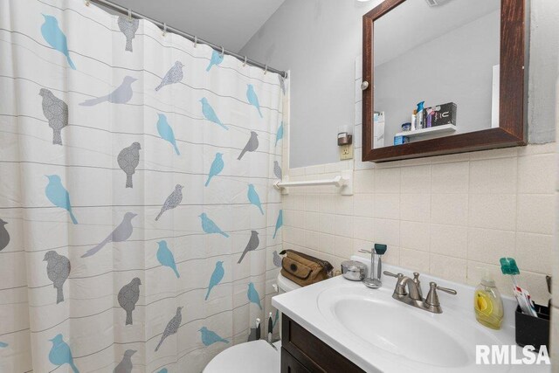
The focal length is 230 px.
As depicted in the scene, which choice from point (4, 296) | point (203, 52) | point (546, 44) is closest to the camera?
point (546, 44)

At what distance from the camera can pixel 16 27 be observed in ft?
2.78

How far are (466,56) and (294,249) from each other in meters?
1.21

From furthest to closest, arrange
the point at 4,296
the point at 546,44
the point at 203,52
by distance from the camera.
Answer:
the point at 203,52, the point at 4,296, the point at 546,44

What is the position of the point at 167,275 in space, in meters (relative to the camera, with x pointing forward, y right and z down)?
(1.18, -0.57, 0.45)

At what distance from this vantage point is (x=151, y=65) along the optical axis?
3.69ft

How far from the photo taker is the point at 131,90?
3.56ft

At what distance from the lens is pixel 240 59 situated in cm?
142

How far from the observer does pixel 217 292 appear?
4.40ft

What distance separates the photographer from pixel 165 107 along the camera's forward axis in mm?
1166

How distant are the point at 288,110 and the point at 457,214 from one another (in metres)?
1.12

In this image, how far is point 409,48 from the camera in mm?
916

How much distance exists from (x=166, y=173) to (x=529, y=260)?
1.40m

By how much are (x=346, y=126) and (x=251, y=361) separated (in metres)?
1.20

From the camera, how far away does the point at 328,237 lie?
124 cm

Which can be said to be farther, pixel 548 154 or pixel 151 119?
pixel 151 119

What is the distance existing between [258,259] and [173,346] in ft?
2.03

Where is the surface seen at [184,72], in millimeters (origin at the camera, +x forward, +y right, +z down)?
(1220, -496, -595)

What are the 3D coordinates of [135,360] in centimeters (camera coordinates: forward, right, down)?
(111, -69, 83)

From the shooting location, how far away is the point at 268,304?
5.14 feet

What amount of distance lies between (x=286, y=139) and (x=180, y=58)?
2.47ft

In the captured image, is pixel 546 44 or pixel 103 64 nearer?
pixel 546 44

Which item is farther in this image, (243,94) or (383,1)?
(243,94)
